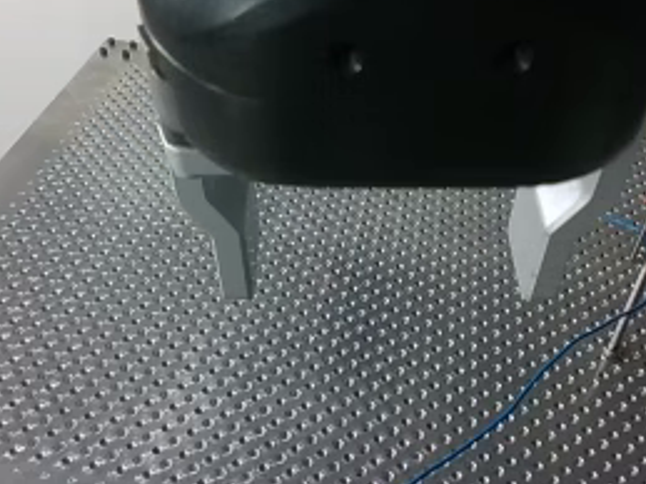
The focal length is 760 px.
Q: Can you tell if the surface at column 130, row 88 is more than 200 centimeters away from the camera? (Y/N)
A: N
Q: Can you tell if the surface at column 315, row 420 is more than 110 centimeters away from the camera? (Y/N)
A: N
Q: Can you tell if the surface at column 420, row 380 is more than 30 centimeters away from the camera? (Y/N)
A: Y
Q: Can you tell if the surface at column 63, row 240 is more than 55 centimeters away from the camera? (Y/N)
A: Y
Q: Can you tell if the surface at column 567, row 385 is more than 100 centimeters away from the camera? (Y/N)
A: N
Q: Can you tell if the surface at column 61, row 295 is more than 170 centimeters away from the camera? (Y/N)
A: N
